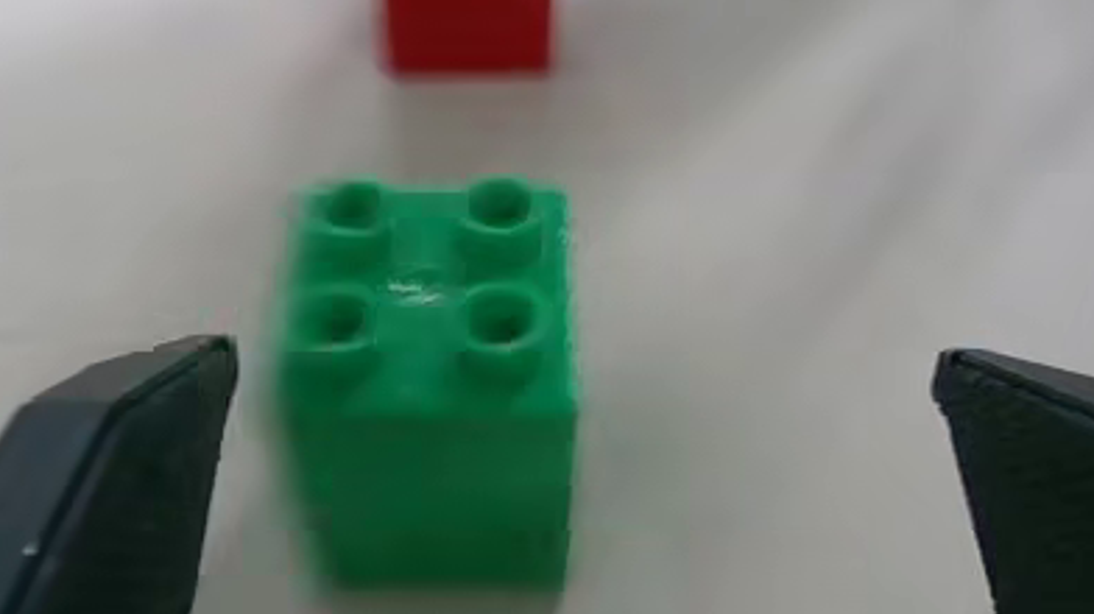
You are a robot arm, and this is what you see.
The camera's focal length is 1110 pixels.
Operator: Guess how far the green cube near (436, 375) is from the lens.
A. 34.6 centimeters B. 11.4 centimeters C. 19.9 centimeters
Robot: B
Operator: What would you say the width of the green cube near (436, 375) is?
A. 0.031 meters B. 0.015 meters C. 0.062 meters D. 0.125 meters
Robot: A
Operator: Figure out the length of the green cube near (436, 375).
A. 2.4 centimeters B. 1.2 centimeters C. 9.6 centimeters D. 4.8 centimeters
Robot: D
